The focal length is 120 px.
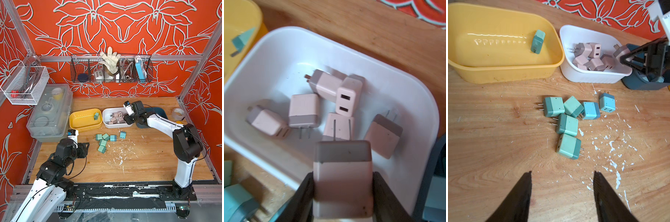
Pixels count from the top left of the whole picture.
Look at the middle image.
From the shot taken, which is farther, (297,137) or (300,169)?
(297,137)

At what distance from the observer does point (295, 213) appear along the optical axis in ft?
0.207

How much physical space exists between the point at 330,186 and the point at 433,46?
0.946 ft

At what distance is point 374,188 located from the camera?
0.084m

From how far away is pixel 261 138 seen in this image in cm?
18.5

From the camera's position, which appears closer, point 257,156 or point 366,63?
point 257,156

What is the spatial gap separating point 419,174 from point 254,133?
0.683ft

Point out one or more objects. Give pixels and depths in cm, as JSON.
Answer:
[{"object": "dusty pink plug", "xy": [342, 163], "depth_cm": 8.2}]

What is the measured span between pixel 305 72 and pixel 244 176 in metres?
0.178

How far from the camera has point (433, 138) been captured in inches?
4.86

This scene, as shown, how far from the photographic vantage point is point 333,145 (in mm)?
85

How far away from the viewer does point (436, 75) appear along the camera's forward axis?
0.683ft

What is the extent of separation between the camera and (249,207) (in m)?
0.170

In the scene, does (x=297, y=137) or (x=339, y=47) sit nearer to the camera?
(x=339, y=47)

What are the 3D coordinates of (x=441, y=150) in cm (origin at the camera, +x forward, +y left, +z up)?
(17.2, -15.6, -5.4)

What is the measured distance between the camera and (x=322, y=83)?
175mm

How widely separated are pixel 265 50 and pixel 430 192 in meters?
0.273

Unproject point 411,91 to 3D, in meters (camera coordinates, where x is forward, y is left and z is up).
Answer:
(0.152, -0.098, 0.023)
